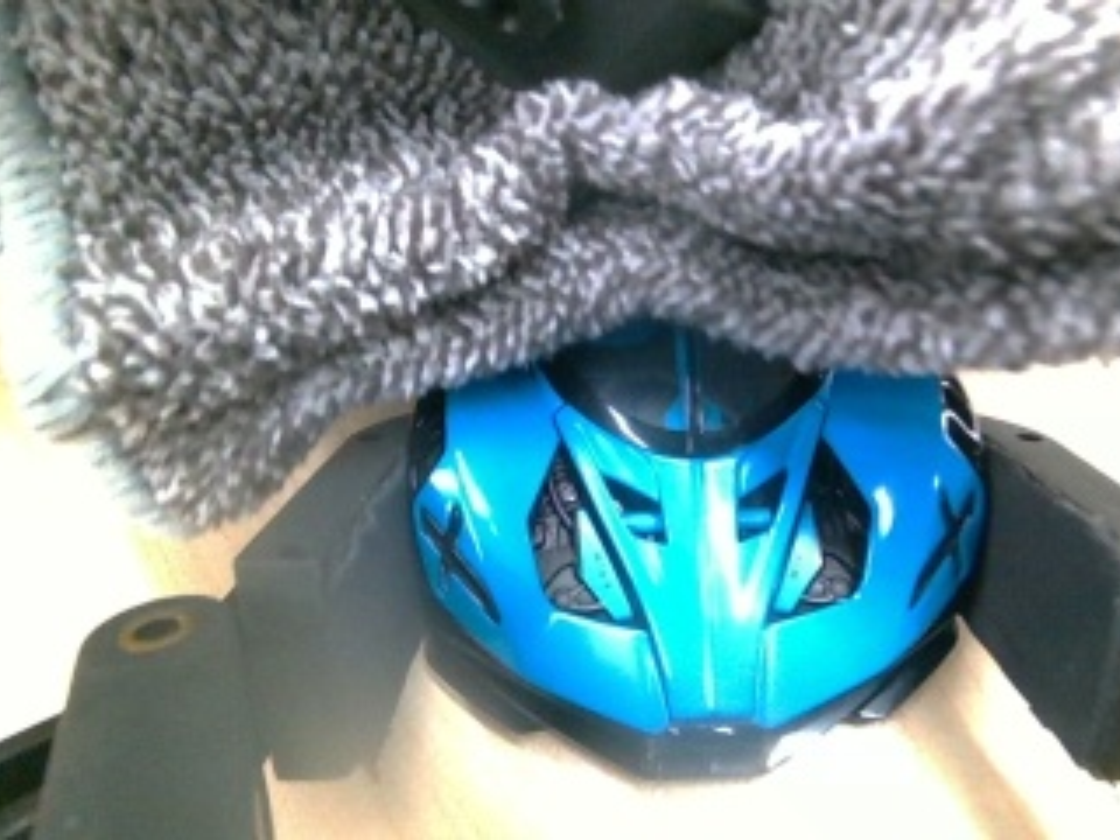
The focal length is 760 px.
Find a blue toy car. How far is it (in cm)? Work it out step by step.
Location: (701, 512)
Edges: (413, 503), (952, 607)
Span in pixels = √((952 - 413)² + (607 - 503)²) = 549 px
Real span ≈ 5.5 cm
Distance = focal length × real span / span in pixels = 760 × 5.5 / 549 = 7.6 cm
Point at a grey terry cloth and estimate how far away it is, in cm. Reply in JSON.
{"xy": [309, 229], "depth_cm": 7.3}
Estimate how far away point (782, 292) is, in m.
0.08
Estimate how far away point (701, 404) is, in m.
0.08
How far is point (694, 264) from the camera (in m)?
0.08
